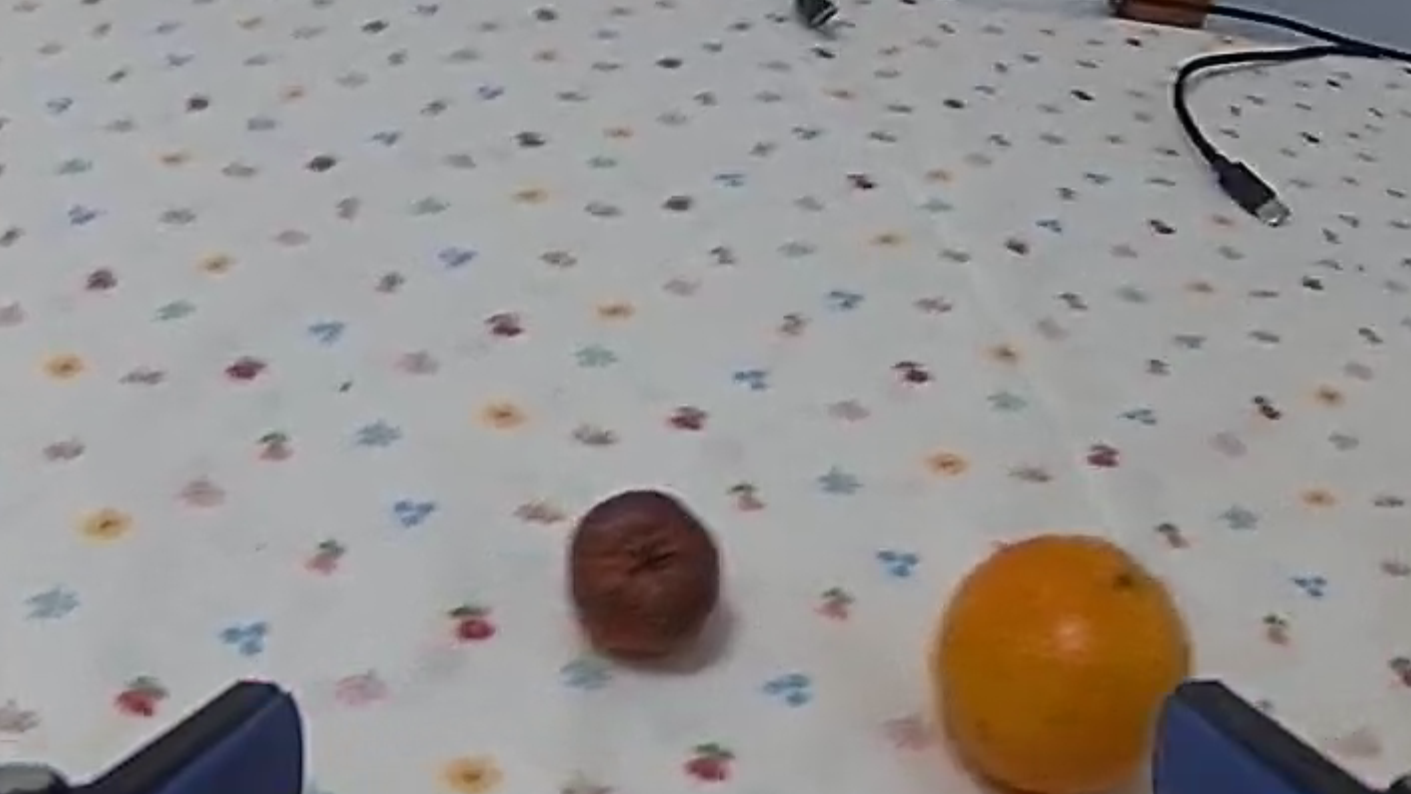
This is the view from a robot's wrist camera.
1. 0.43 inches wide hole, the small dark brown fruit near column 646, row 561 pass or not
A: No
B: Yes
A
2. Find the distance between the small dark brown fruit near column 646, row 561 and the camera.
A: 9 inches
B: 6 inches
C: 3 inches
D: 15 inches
A
